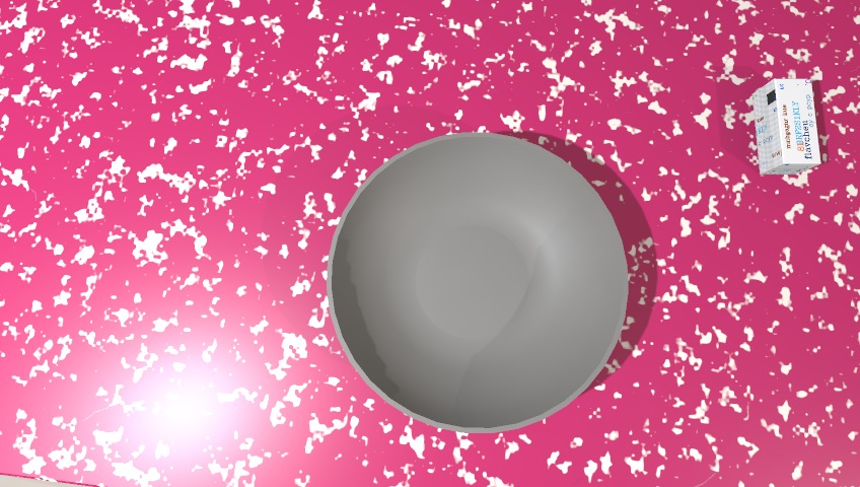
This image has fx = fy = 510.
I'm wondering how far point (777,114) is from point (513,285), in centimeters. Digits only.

21

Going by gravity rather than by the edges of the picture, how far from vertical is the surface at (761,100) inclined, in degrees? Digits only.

0

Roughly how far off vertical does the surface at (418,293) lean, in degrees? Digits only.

89

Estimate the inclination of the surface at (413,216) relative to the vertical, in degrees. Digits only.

58

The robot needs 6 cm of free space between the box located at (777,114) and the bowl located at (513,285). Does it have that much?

Yes

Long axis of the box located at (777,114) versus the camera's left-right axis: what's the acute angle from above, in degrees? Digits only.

90

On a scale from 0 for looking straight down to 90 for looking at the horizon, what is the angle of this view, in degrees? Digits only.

9

